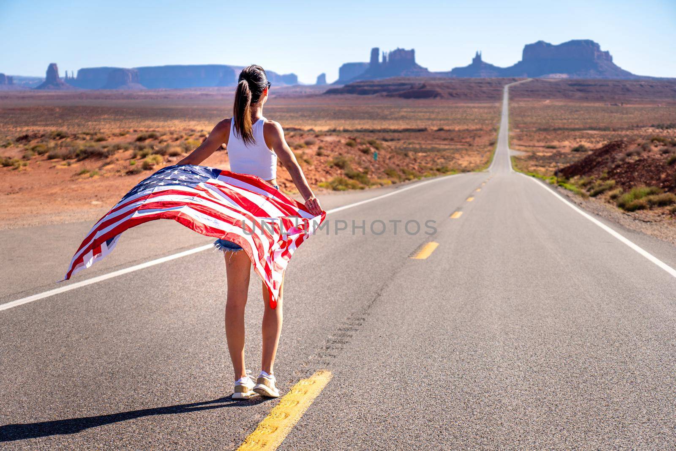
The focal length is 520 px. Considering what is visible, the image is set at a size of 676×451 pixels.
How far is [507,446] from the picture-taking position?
2.82m

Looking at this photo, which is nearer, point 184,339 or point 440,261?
point 184,339

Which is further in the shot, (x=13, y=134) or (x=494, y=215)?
(x=13, y=134)

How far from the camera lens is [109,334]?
14.4 ft

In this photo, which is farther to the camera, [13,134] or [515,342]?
[13,134]

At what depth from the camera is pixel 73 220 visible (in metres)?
10.6

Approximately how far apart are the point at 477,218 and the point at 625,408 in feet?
29.7

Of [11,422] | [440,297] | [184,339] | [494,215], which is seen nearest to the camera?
[11,422]

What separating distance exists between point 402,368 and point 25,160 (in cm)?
2335

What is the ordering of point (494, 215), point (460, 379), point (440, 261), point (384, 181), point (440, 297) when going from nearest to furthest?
point (460, 379), point (440, 297), point (440, 261), point (494, 215), point (384, 181)

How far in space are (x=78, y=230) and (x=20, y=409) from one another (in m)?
6.90

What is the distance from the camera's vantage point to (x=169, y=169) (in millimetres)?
3264

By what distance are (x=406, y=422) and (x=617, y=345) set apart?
7.62 ft

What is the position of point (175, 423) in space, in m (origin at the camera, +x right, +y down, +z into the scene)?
(-0.92, 1.13, 2.99)

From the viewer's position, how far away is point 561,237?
9.78 metres

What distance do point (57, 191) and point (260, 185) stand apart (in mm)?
15396

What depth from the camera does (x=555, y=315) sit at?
16.9 feet

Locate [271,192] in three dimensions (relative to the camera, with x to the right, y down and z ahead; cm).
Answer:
(-42, -21, 330)

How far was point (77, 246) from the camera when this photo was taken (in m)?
8.10

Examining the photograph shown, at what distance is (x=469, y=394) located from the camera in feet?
11.3

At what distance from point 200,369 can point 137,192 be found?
1405mm

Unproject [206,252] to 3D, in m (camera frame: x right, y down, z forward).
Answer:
(-1.94, 0.40, 7.76)

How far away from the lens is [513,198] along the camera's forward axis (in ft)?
57.4
